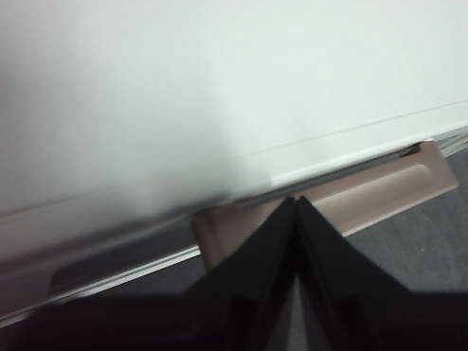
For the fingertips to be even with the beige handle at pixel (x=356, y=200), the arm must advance 5.6 cm.
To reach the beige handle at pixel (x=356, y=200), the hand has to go right.
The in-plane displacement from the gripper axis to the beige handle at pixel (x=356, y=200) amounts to 2.5 cm to the right and 2.4 cm down.
